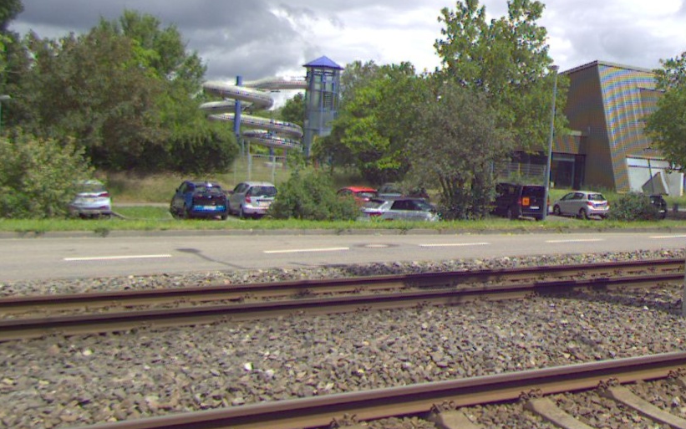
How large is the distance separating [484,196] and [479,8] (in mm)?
18462

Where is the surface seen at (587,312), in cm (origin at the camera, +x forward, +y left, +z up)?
(743, -227, -88)

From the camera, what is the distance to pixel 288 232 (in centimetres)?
1688

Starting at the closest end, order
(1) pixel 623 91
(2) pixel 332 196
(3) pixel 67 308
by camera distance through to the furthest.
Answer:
(3) pixel 67 308 → (2) pixel 332 196 → (1) pixel 623 91

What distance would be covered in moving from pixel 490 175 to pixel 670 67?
90.4 feet

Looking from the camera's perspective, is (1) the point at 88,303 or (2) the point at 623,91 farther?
(2) the point at 623,91

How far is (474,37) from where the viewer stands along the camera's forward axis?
40294 millimetres

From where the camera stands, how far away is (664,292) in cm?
842

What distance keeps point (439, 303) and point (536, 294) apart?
1.13 meters

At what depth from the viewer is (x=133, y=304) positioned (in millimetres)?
8345

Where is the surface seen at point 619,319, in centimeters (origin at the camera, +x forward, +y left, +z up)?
(715, -248, -92)

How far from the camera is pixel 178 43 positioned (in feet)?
267

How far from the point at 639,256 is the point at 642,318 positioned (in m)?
4.47

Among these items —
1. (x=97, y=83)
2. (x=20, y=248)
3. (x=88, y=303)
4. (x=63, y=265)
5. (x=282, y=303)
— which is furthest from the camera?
(x=97, y=83)

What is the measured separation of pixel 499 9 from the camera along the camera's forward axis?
40872 millimetres

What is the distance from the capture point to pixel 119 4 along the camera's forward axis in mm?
82148

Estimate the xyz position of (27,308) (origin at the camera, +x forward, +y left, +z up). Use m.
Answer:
(8.22, 2.81, -0.81)

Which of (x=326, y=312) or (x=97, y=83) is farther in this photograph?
(x=97, y=83)

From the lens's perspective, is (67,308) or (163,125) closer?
(67,308)

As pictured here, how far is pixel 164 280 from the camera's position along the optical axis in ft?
30.1

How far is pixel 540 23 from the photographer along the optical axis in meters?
39.4

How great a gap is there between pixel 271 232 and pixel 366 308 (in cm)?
938

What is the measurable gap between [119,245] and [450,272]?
20.5 ft
